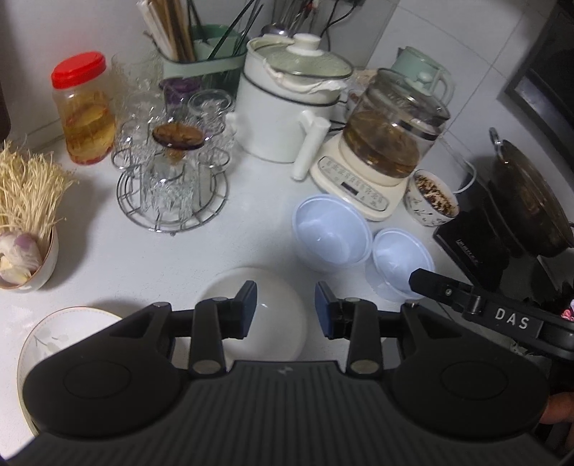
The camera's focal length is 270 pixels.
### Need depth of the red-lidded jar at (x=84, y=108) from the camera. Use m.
About 0.290 m.

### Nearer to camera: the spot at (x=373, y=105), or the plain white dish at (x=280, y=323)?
The plain white dish at (x=280, y=323).

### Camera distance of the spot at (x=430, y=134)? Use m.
About 0.378 m.

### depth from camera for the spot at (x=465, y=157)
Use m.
About 0.801 m.

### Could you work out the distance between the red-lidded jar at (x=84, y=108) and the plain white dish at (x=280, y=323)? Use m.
About 0.418 m.

